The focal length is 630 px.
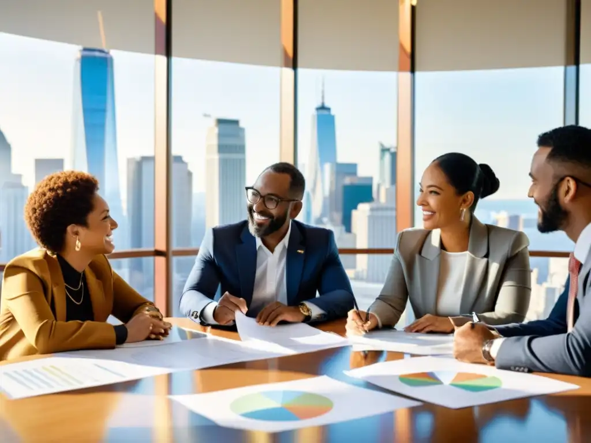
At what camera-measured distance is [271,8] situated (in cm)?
573

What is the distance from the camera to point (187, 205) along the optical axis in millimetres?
6496

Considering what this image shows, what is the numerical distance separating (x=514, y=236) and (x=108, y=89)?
4646 mm

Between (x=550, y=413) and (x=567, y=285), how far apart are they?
84 centimetres

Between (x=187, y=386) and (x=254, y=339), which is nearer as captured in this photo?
(x=187, y=386)

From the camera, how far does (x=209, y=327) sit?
2.39 meters

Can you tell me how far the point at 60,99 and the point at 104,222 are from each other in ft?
11.9

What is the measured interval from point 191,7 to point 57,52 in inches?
48.2

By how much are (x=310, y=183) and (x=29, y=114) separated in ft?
11.1

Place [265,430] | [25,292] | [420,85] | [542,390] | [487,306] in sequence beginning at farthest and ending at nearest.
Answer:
[420,85]
[487,306]
[25,292]
[542,390]
[265,430]

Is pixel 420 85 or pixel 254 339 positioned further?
pixel 420 85

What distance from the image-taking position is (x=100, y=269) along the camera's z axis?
2.47 m

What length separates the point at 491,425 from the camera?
4.22ft

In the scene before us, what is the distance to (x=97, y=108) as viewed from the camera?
611cm

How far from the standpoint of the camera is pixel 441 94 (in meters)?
6.77

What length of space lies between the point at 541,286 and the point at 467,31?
2513mm

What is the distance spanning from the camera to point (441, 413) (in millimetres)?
1357

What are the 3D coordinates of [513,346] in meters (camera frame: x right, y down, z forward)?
(0.60, 0.34, 1.72)

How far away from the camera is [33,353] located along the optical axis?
6.72ft

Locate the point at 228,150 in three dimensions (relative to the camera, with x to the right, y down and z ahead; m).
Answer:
(-0.71, -0.76, 6.68)

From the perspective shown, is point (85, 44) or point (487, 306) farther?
point (85, 44)

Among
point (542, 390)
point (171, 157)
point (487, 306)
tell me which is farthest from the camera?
point (171, 157)

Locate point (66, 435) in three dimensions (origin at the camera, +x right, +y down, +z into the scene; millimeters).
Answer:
(-448, 418, 1231)
